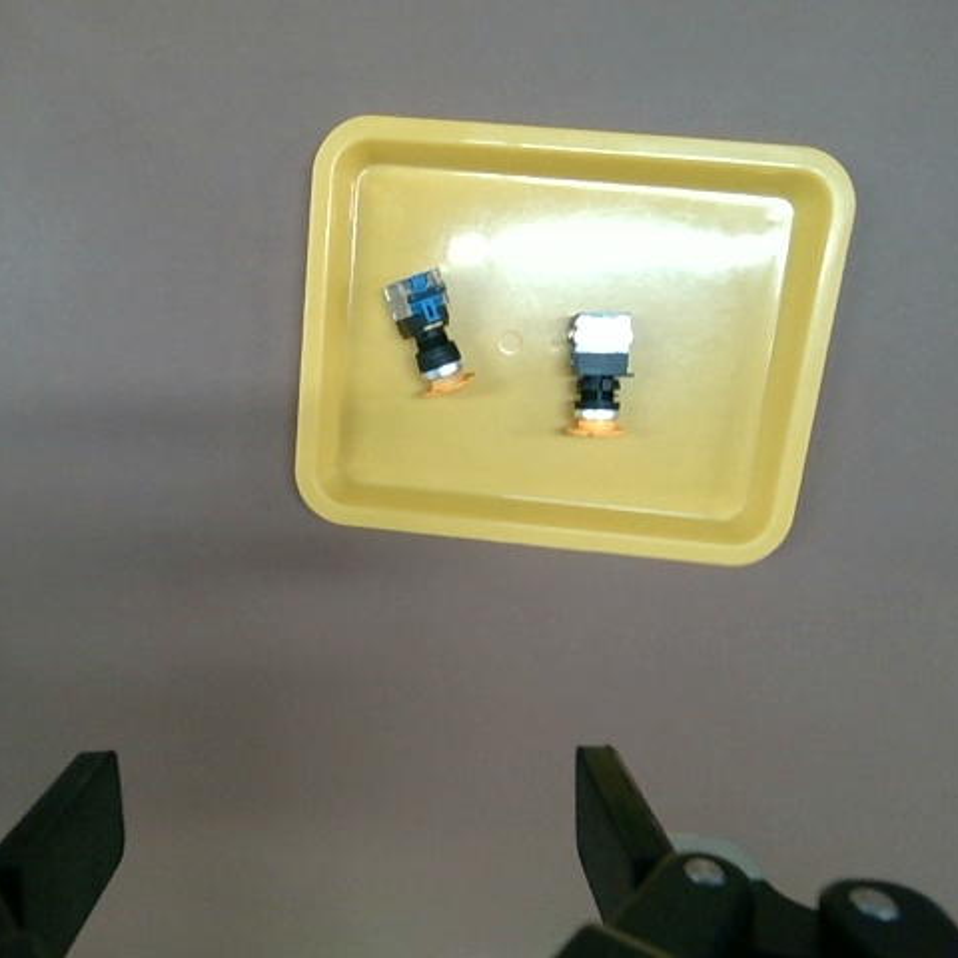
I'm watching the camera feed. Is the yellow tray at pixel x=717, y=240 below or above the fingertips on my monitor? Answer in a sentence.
In the photo, the yellow tray at pixel x=717, y=240 is above the fingertips.
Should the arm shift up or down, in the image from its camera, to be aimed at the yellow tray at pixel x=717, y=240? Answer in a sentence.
Per the wrist feed, pointing the jaws at the yellow tray needs a move up.
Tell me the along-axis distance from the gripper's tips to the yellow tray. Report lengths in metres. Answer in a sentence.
For the fingertips to be even with the yellow tray, the arm must advance 0.351 metres.
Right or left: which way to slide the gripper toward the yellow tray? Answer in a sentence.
To line up with the yellow tray, the gripper must shift right.
